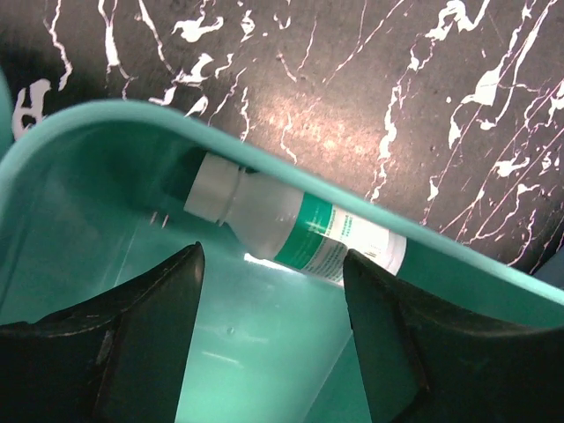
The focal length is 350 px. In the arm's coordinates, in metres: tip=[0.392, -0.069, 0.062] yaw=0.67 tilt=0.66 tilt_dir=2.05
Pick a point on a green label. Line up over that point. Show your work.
Green label: at (304, 231)
Where the gripper would land: (271, 256)
Error right in the image ≈ 0.014 m
Error up in the image ≈ 0.012 m
Image right, in the arm's axes = (cos(yaw), sin(yaw)) = (cos(0.67), sin(0.67)) = (0.784, 0.621)
Image up, in the arm's axes = (-sin(yaw), cos(yaw)) = (-0.621, 0.784)
Move = error right * image right + error up * image up = 0.014 * (0.784, 0.621) + 0.012 * (-0.621, 0.784) = (0.004, 0.018) m
Target = tip + move = (0.392, -0.069) + (0.004, 0.018) = (0.396, -0.051) m
Distance to move = sqrt(0.004^2 + 0.018^2) = 0.018 m
Lined up already (within 0.02 m)? 0.018 < 0.02, so yes
